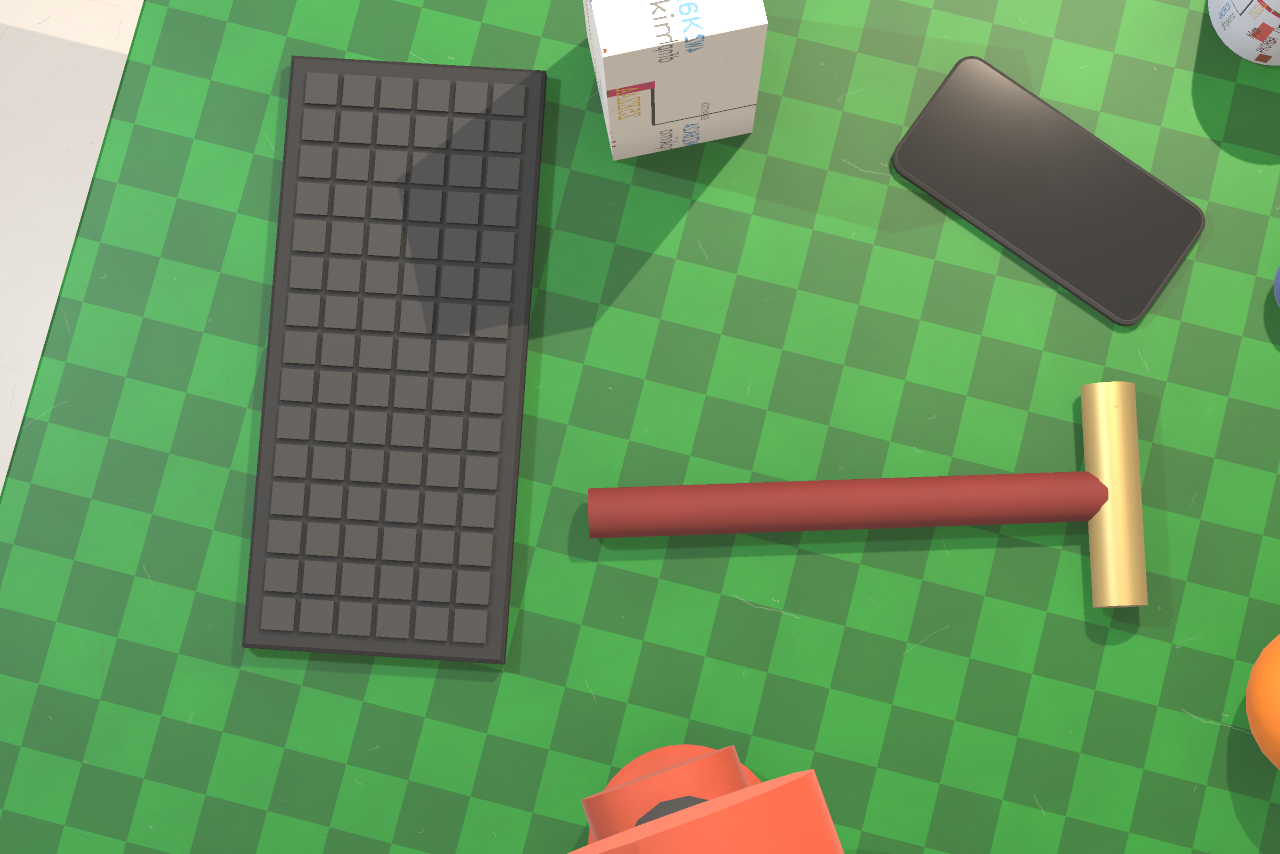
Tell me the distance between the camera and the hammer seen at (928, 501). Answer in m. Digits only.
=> 1.136
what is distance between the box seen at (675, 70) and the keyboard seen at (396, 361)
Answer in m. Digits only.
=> 0.223
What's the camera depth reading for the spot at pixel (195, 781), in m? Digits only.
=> 1.150
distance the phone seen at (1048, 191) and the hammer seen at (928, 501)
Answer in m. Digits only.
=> 0.172
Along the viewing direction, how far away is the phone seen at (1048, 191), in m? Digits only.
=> 1.172
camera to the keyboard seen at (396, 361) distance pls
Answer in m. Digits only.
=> 1.160
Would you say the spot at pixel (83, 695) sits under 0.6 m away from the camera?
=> No.
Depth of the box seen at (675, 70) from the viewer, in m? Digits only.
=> 1.040
